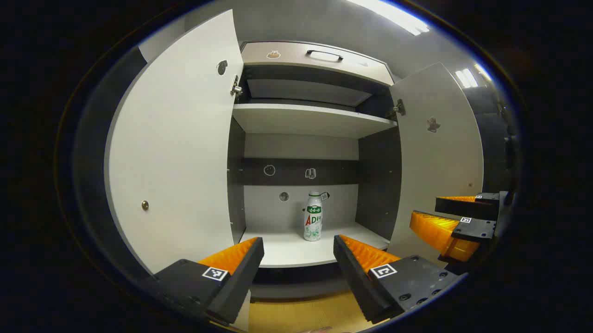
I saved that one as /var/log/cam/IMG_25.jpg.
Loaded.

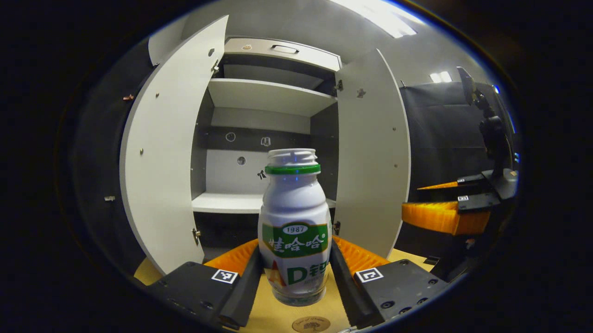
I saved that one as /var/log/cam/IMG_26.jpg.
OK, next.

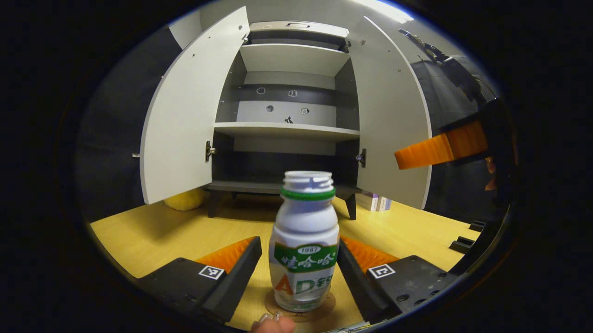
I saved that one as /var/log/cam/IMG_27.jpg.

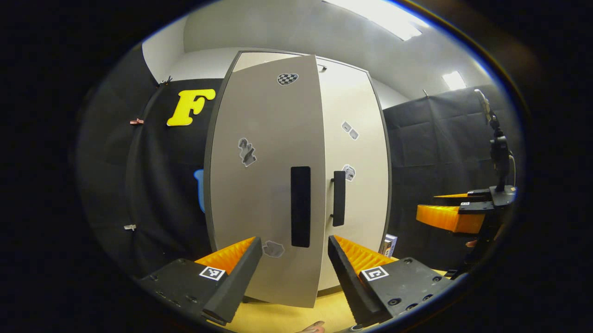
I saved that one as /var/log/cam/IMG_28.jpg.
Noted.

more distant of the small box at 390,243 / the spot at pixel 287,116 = the small box at 390,243
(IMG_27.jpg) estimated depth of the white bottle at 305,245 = 91 mm
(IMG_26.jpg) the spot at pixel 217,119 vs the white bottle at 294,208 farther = the spot at pixel 217,119
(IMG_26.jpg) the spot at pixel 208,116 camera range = 493 mm
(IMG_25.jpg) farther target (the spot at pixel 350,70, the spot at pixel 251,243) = the spot at pixel 350,70
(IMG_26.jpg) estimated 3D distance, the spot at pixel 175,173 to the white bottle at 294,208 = 293 mm
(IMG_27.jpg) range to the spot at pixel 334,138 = 555 mm
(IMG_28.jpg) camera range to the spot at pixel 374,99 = 422 mm
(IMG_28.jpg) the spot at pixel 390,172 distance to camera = 388 mm
